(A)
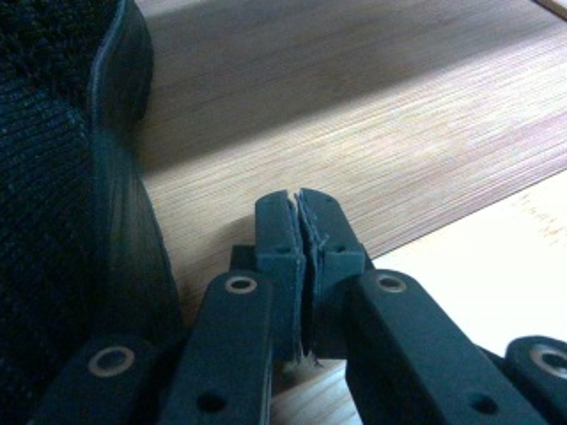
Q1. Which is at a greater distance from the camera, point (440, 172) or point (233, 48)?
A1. point (233, 48)

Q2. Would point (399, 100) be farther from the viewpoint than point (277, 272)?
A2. yes

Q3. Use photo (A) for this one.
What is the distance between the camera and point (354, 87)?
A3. 6.0in

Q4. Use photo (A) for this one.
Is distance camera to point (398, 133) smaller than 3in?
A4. no

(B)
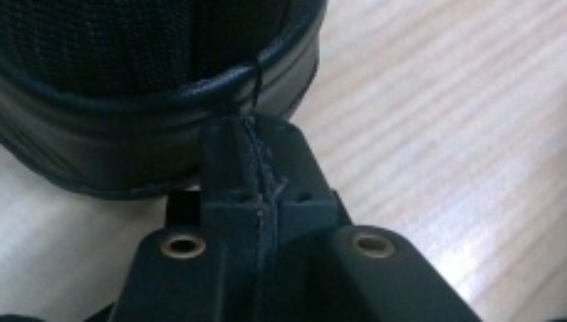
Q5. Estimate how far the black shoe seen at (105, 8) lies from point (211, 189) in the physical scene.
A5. 1.3in

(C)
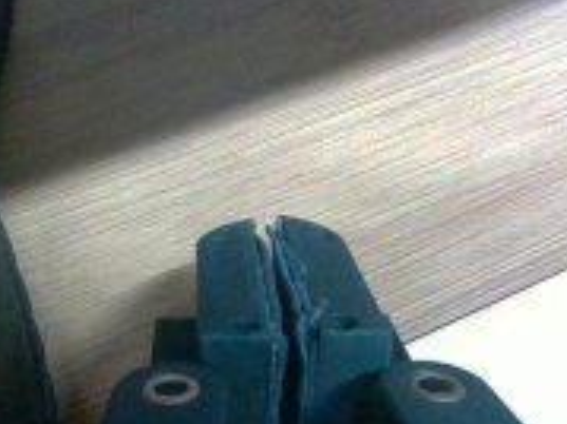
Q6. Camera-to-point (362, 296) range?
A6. 3.2in

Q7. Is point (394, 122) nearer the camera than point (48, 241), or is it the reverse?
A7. point (48, 241)

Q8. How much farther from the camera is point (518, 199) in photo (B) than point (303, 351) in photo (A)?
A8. 2.6in

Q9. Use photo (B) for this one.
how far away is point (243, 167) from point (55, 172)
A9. 2.2in

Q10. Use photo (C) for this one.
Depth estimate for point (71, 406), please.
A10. 3.8in

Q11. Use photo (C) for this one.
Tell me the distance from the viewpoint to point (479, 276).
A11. 4.8in

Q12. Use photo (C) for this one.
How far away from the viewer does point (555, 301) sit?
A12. 4.7in

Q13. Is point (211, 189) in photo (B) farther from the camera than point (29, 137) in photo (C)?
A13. no

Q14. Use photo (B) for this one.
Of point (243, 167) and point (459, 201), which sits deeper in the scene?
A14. point (459, 201)

